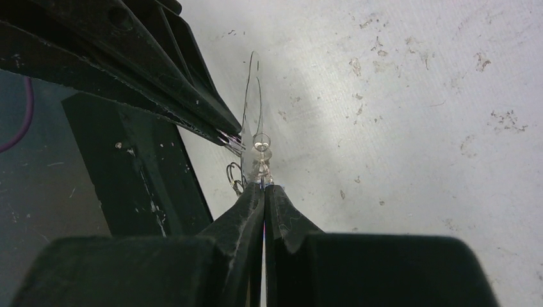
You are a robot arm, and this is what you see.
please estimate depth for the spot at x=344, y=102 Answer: 32.0 cm
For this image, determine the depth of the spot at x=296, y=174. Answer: 32.8 cm
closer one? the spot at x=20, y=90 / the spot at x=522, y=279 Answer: The spot at x=522, y=279
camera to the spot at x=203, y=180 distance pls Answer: 34.6 cm
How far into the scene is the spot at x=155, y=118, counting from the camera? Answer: 35.2 cm
